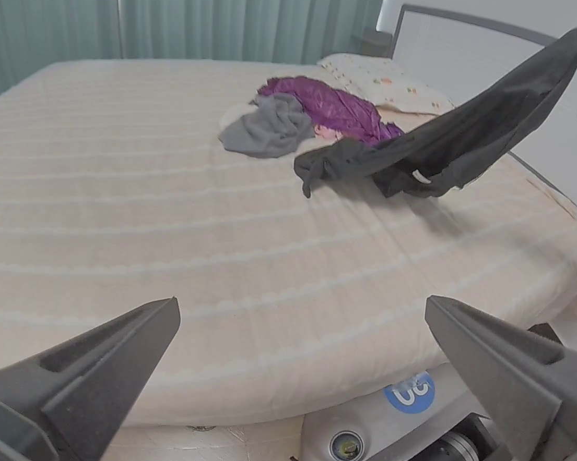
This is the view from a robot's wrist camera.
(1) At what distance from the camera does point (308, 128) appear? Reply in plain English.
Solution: About 66.2 cm from the camera.
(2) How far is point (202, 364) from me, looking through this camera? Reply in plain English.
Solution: Roughly 29.3 cm.
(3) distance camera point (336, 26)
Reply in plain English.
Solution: 145.5 cm.
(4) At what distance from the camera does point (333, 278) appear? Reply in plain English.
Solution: Approximately 39.2 cm.
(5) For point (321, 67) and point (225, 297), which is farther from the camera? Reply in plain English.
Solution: I think point (321, 67).
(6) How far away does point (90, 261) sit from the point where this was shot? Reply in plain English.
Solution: 34.8 cm from the camera.
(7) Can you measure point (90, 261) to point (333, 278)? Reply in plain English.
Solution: roughly 35.2 cm
